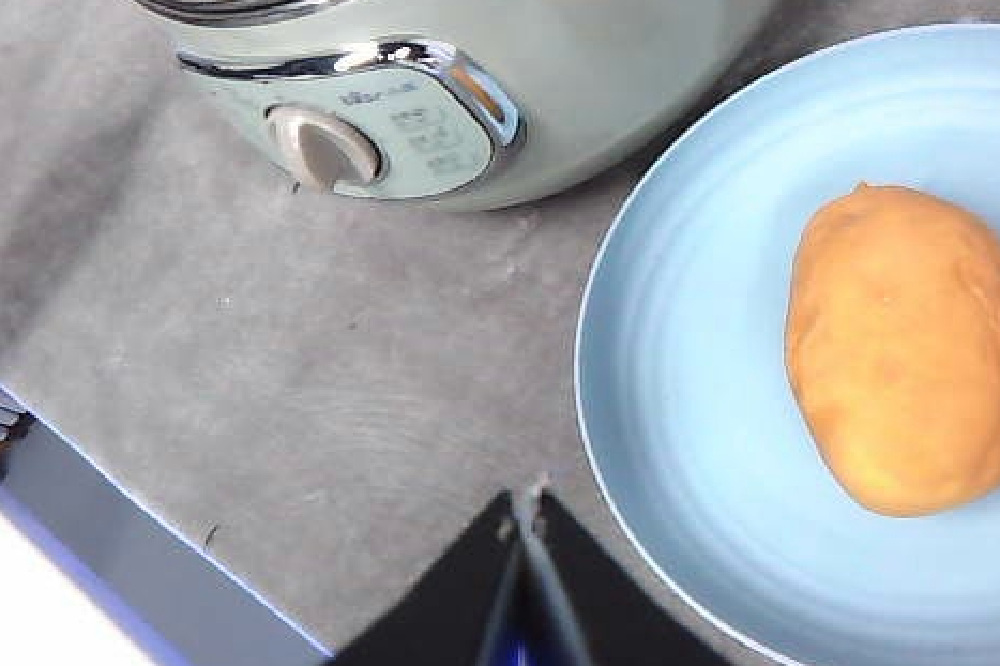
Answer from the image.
Would moving the knob leftward in the camera view bring it horizontally closer to the potato?
no
Would the claim 'the knob sits to the left of the potato from the camera's view' be accurate?
yes
If both were equally far from the lens, would the potato block more of the view behind it than the knob?
yes
Scanned at equal distance, which of the potato or the knob would fill more pixels of a time-of-flight sensor's image?
the potato
